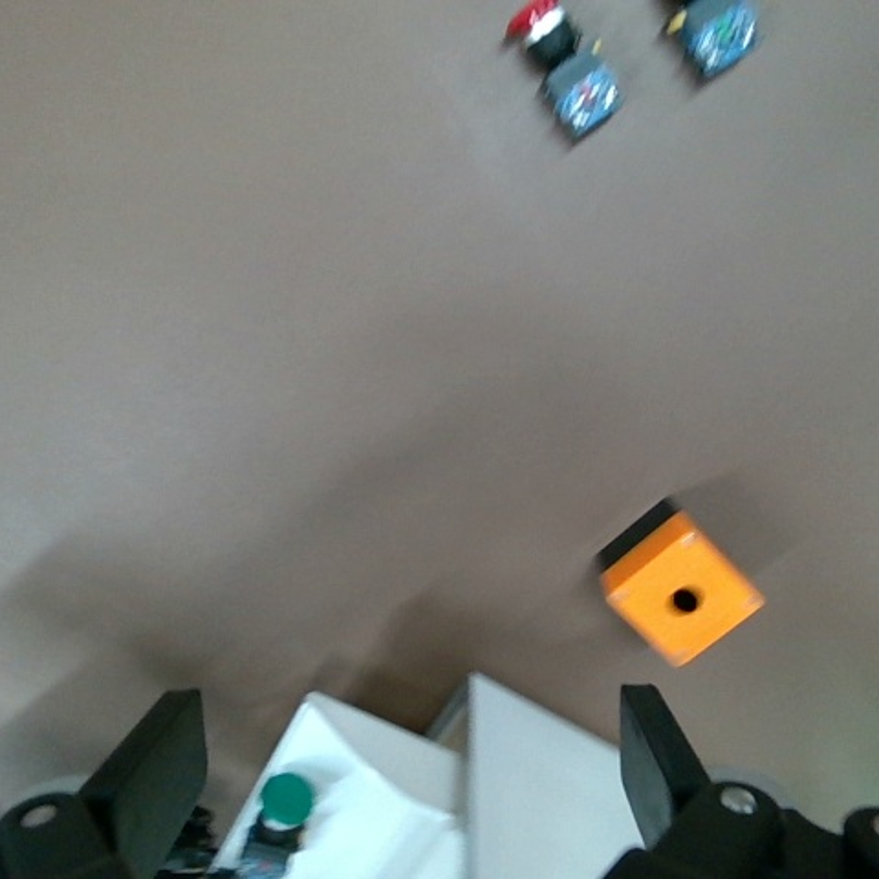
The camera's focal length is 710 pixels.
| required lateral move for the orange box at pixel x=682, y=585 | right |
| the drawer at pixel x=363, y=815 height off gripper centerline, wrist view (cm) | down by 25.2 |
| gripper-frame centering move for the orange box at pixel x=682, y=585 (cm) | right by 16.4 / down by 7.2 |
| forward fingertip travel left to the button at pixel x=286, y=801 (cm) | 31.0 |
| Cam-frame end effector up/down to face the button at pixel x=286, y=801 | down |
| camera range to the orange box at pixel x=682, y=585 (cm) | 47.7 |
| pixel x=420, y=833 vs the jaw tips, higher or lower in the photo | lower |
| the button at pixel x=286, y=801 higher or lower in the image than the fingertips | lower |
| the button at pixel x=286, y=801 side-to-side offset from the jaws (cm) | left by 10.8 |
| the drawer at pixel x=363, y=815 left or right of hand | left |
